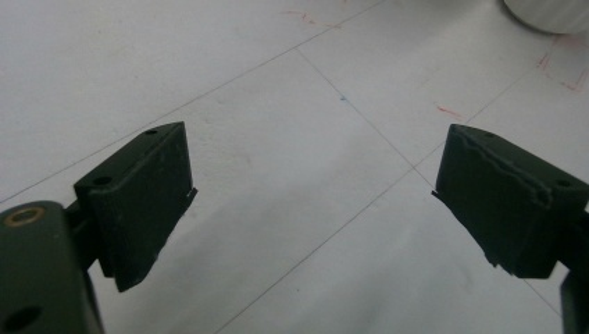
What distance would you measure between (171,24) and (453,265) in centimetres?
18.9

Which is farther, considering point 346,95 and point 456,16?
point 456,16

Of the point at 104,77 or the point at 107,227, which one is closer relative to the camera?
the point at 107,227

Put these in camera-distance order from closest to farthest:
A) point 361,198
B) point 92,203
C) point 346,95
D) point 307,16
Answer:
1. point 92,203
2. point 361,198
3. point 346,95
4. point 307,16

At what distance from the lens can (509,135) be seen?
15.7 cm

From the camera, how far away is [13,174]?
0.413 feet

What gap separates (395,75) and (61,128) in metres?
0.170

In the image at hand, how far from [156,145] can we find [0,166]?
0.100m

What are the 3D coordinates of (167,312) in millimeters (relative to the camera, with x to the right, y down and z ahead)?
(-46, 53, 109)

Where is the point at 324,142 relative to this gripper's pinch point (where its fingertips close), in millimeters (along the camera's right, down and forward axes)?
(10, -7, 39)

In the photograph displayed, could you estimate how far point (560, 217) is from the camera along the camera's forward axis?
62 millimetres

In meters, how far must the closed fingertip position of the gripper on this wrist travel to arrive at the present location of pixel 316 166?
0.034

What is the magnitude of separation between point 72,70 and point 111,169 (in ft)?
0.389

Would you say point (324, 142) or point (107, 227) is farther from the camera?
point (324, 142)

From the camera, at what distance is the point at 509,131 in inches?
6.25

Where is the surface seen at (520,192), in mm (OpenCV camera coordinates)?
(50, 6, 67)

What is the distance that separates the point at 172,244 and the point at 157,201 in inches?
1.93

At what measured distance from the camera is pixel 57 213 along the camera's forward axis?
2.47 inches

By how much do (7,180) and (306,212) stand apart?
12.6 centimetres

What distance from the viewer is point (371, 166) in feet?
0.471

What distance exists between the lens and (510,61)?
181 millimetres

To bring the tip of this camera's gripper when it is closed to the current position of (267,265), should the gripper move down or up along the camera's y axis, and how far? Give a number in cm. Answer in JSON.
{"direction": "down", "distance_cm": 4.4}

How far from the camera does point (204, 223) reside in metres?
0.125

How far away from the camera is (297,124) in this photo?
0.493 feet

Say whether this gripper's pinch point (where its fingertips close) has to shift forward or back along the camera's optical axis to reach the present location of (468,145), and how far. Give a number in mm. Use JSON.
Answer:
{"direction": "back", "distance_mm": 25}

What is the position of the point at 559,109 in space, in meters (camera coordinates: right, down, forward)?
(0.148, -0.033, 0.168)

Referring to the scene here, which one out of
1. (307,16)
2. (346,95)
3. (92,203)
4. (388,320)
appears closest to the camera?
(92,203)
